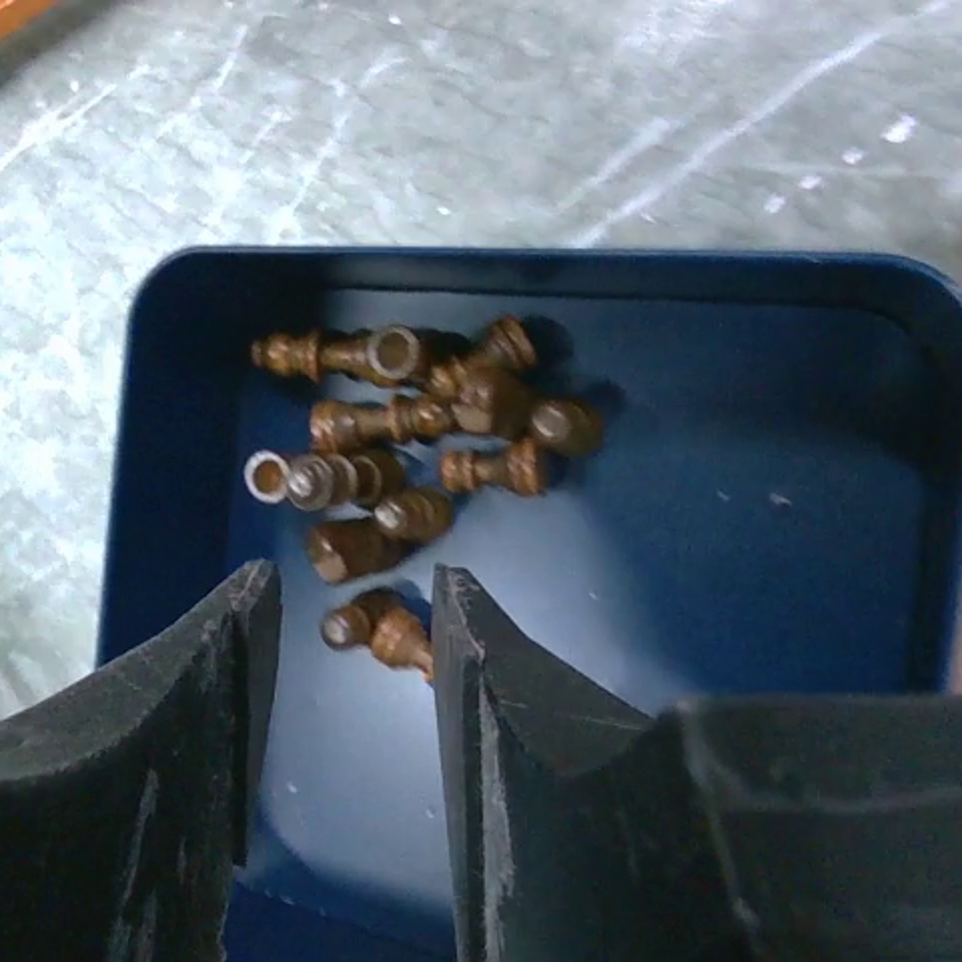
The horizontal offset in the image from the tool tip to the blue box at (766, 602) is 9.7 centimetres right.
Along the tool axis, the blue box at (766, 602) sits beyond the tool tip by 3.0 centimetres.
